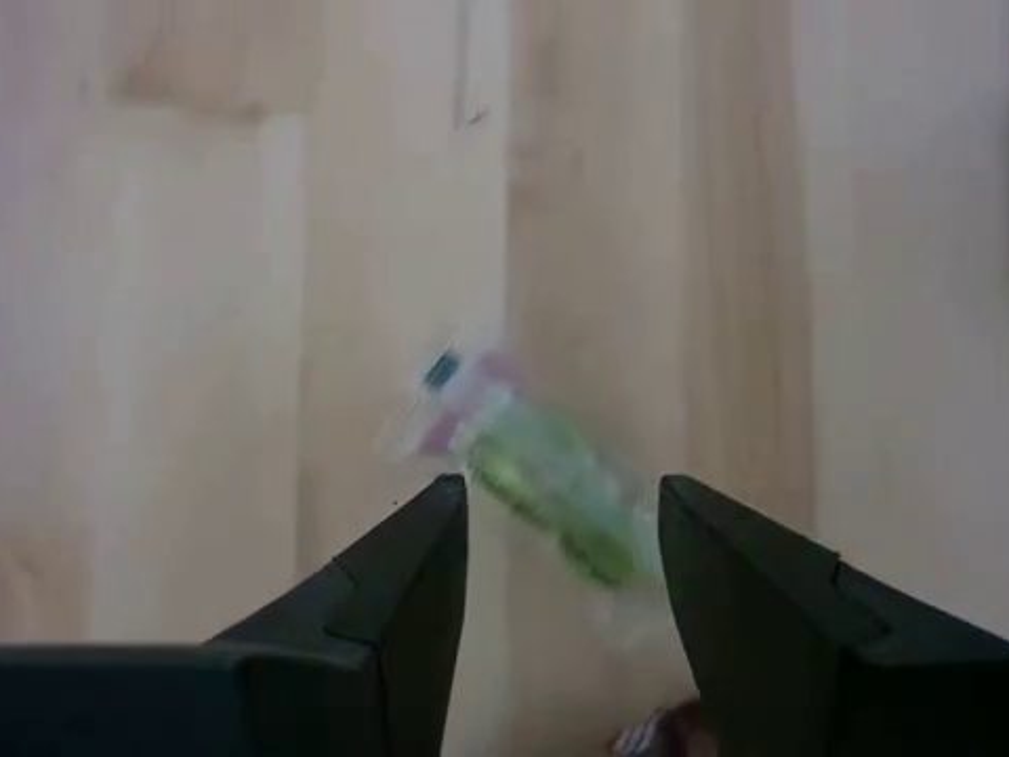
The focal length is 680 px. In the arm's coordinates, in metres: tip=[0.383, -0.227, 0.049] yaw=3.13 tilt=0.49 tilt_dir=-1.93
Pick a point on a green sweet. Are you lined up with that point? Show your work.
Green sweet: at (551, 488)
Where the gripper would land: (513, 491)
Gap right in the picture ≈ 0.009 m
Gap up in the picture ≈ 0.000 m
Picture right, in the arm's axes = (cos(yaw), sin(yaw)) = (cos(3.13), sin(3.13)) = (-1.000, 0.012)
Picture up, in the arm's axes = (-sin(yaw), cos(yaw)) = (-0.012, -1.000)
Move = gap right · picture right + gap up · picture up = 0.009 · (-1.000, 0.012) + 0.000 · (-0.012, -1.000) = (-0.009, 0.000) m
Goal = tip + move = (0.383, -0.227) + (-0.009, 0.000) = (0.374, -0.227) m
Length of the move = √((-0.009)² + 0.000²) = 0.009 m
Lined up (within 0.02 m)? 0.009 < 0.02, so yes
